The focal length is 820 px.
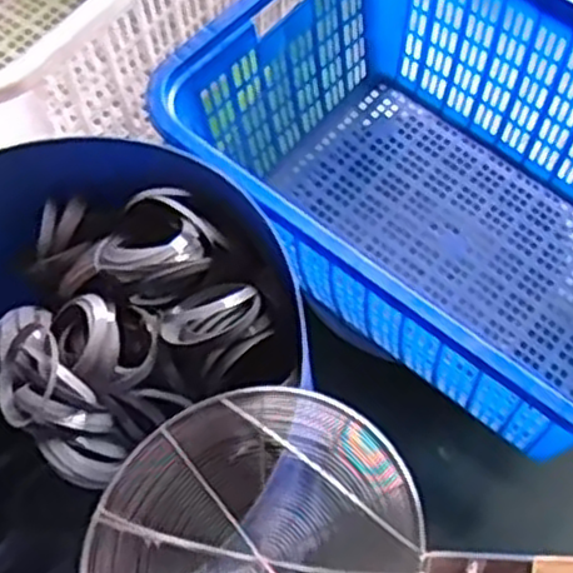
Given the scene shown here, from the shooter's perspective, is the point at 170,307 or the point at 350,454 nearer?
the point at 350,454

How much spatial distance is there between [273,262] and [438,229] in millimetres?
465

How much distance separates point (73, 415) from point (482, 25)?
830mm

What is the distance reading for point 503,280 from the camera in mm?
1357

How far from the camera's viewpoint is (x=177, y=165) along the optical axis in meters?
1.047

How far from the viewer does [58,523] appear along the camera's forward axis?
123.8 centimetres

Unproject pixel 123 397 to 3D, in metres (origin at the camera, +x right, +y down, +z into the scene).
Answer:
(-0.176, 0.121, 0.988)

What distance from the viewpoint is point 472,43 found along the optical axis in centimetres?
131.6

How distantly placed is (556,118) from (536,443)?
0.528 meters

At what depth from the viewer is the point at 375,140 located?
1.482m

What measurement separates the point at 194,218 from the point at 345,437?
356mm

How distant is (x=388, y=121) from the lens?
148.3 centimetres

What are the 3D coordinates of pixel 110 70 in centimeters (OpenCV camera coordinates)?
(-22.1, -28.1, 110.2)

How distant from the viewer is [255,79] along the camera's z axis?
4.187 ft

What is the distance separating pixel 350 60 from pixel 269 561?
90.6 centimetres

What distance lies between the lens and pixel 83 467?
96.6 cm

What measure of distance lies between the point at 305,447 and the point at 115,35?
1.966 feet

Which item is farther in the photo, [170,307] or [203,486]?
[170,307]

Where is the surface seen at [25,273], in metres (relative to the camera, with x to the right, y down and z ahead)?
(-0.307, -0.020, 1.072)

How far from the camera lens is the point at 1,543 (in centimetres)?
119.8

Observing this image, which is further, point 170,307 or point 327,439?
point 170,307
